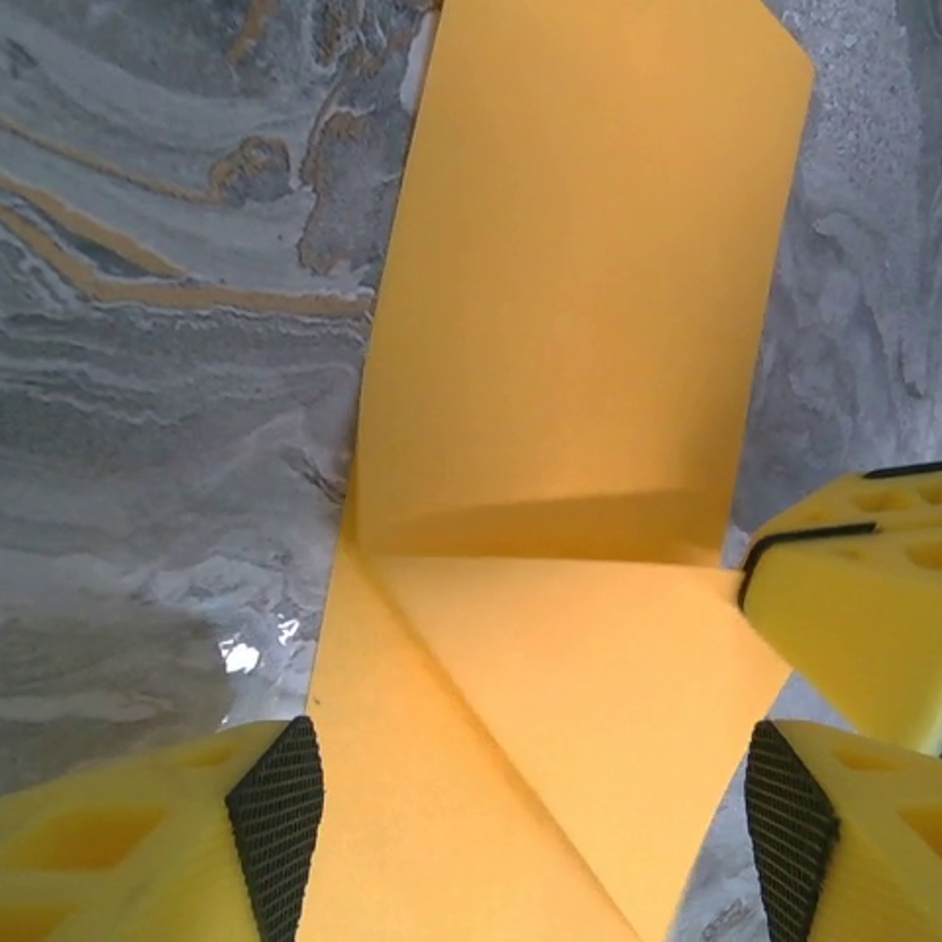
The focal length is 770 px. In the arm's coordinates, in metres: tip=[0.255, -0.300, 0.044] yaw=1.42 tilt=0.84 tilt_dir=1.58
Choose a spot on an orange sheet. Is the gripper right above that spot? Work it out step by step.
Orange sheet: pixel (544, 681)
Where the gripper would land: (376, 666)
Gap right in the image ≈ 0.036 m
Gap up in the image ≈ -0.020 m
Image right, in the arm's axes = (cos(yaw), sin(yaw)) = (cos(1.42), sin(1.42)) = (0.150, 0.989)
Image up, in the arm's axes = (-sin(yaw), cos(yaw)) = (-0.989, 0.150)
Move = gap right · image right + gap up · image up = 0.036 · (0.150, 0.989) + (-0.020) · (-0.989, 0.150) = (0.025, 0.033) m
Goal = tip + move = (0.255, -0.300) + (0.025, 0.033) = (0.280, -0.267) m
Length of the move = √(0.025² + 0.033²) = 0.041 m
Lined up (within 0.02 m)? 0.041 ≥ 0.02, so no
